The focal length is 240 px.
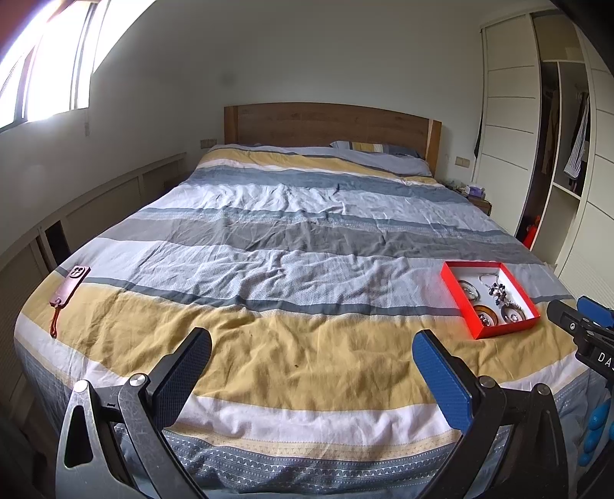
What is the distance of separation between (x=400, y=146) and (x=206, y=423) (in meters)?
2.079

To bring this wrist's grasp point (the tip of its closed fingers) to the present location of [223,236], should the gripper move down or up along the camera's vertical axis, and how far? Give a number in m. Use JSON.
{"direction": "up", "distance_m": 0.101}

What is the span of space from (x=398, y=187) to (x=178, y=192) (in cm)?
113.9

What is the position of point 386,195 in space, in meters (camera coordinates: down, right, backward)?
(-0.301, 0.343, -1.027)

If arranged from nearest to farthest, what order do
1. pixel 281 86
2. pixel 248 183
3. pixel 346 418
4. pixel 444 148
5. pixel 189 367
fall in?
pixel 189 367 < pixel 346 418 < pixel 248 183 < pixel 281 86 < pixel 444 148

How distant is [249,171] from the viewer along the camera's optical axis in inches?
50.52

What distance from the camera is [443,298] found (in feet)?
1.441

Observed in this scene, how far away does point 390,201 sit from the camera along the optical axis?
963 mm

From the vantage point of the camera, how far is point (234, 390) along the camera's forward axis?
0.262m

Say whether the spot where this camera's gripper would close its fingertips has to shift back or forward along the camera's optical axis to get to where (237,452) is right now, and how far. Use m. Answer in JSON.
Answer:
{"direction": "forward", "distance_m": 0.057}

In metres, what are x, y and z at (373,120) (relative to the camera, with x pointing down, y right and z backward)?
(-1.144, 0.499, -1.638)

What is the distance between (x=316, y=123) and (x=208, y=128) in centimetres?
98.0

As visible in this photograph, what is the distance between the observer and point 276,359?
306 millimetres

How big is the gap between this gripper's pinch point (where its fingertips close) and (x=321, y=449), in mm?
177

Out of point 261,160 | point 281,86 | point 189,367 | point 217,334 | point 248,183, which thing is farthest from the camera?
point 281,86

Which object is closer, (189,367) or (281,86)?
(189,367)

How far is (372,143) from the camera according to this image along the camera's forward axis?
172.9 cm

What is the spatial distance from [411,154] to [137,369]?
6.721ft

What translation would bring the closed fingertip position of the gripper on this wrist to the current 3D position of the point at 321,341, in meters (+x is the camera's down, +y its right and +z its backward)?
(0.087, 0.014, -0.216)

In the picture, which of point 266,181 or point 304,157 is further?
point 304,157

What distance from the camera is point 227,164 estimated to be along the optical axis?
132.9 cm

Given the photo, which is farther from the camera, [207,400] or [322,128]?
[322,128]

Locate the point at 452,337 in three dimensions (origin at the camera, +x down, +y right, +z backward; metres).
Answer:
(0.135, 0.250, -0.351)

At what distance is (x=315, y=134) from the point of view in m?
1.723

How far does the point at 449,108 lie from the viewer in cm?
152.5

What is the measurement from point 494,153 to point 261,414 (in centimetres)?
236.4

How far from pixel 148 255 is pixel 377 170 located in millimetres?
1450
